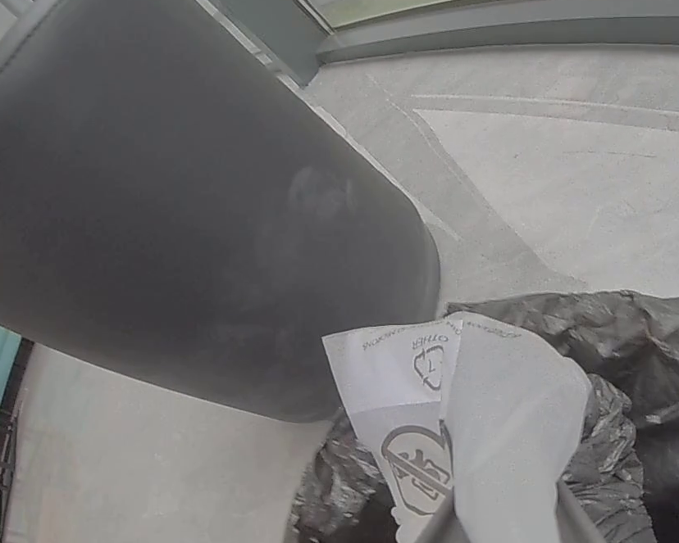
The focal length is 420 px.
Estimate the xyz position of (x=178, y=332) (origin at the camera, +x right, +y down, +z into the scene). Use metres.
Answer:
(-0.122, 0.045, 0.329)

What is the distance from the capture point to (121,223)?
0.884 ft

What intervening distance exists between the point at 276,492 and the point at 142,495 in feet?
1.586

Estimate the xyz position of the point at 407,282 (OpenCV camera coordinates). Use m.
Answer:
(0.065, 0.011, 0.415)

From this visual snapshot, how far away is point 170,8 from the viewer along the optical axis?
27.5 centimetres

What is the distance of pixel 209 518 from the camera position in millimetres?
656

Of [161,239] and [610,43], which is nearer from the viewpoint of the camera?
[161,239]

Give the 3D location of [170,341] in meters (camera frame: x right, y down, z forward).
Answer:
(-0.131, 0.052, 0.334)

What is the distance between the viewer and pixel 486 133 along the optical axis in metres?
0.527

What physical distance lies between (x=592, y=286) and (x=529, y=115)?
0.858ft

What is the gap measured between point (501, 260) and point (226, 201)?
28.2 centimetres

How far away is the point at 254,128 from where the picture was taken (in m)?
0.318

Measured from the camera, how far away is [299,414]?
18.31 inches

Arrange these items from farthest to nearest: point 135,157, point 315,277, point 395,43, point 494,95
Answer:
point 395,43 → point 494,95 → point 315,277 → point 135,157

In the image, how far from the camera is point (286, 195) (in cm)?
33.0

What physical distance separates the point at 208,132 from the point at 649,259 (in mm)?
371

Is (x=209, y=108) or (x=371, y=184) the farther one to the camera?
(x=371, y=184)

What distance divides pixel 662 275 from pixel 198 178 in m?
0.373

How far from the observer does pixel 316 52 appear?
41.12 inches

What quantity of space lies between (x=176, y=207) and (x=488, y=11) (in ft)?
1.923

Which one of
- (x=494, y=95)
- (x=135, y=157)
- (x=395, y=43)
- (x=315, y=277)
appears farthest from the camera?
(x=395, y=43)

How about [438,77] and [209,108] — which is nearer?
[209,108]

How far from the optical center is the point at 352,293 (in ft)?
1.229
